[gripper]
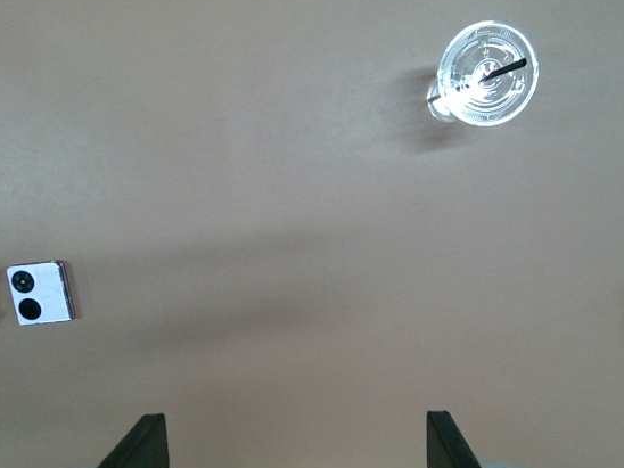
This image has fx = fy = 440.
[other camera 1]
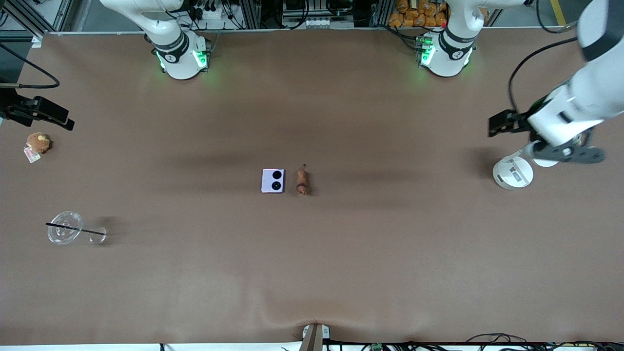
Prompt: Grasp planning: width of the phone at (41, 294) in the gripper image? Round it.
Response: approx. 8 cm

